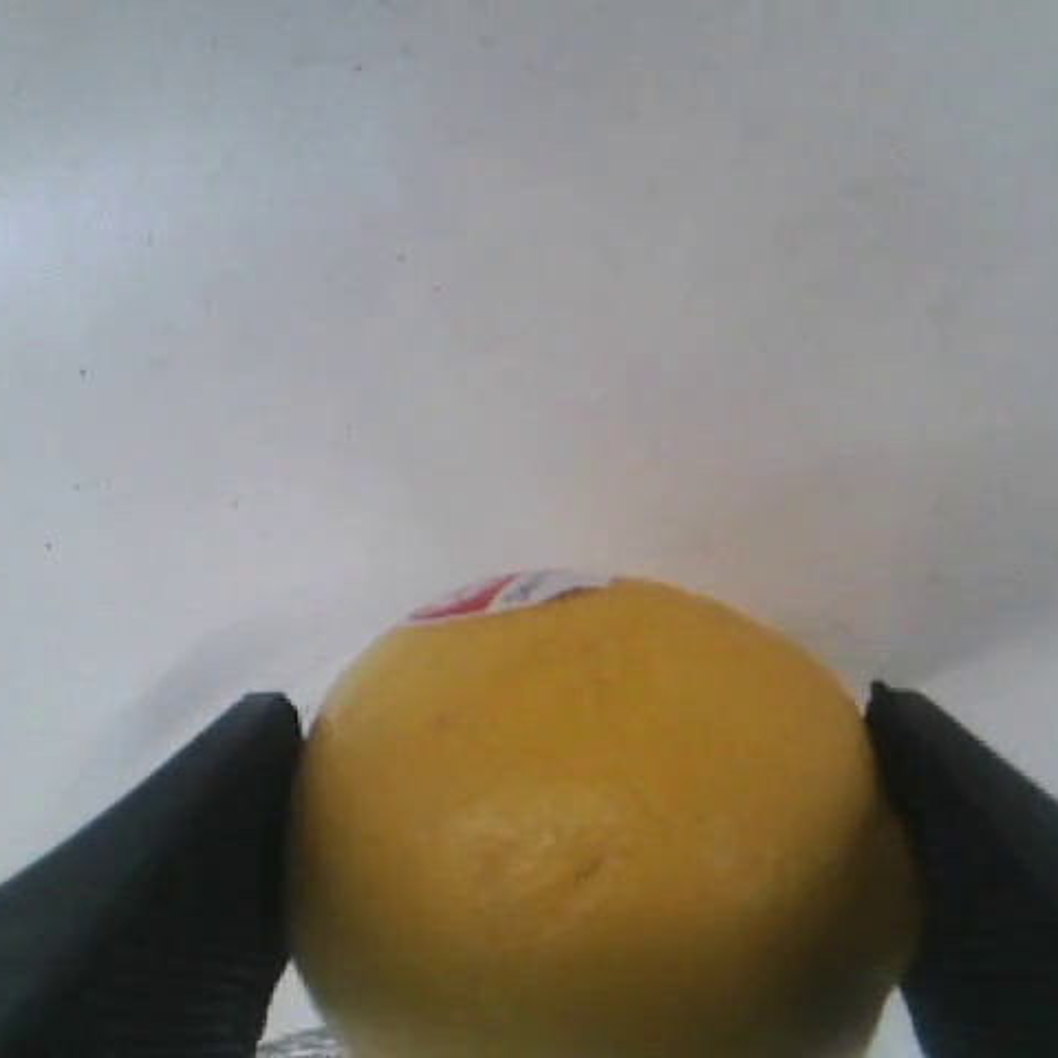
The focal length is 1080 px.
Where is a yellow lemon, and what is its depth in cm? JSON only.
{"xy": [596, 827], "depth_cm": 8.4}
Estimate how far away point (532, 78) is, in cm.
12.9
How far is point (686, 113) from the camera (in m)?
0.123
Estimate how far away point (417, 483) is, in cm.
16.4
